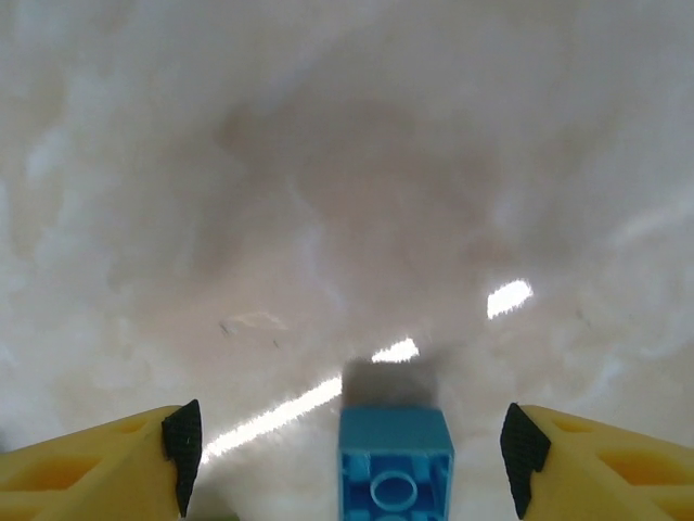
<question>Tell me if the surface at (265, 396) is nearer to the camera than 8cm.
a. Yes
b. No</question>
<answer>b</answer>
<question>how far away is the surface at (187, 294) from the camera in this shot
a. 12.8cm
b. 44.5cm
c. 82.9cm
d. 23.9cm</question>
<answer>a</answer>
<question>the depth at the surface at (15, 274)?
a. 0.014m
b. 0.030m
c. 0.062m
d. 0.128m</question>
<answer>d</answer>
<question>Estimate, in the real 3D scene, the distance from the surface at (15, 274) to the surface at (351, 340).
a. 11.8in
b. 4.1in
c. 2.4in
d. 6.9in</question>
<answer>b</answer>
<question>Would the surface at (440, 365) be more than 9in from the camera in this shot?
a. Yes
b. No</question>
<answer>b</answer>
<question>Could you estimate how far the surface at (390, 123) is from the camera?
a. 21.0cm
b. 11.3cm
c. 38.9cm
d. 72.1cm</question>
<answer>b</answer>
